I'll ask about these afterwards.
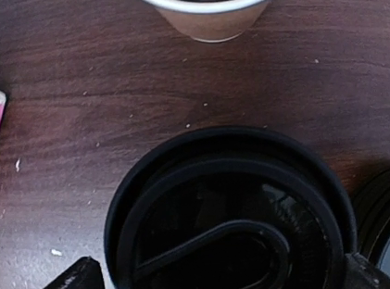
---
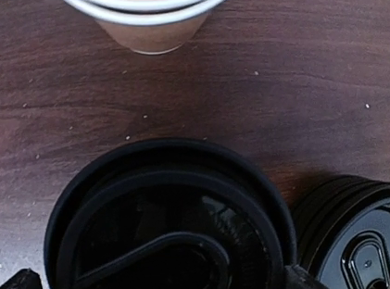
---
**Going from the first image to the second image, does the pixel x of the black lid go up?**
No.

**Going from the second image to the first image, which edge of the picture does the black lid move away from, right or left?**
Left.

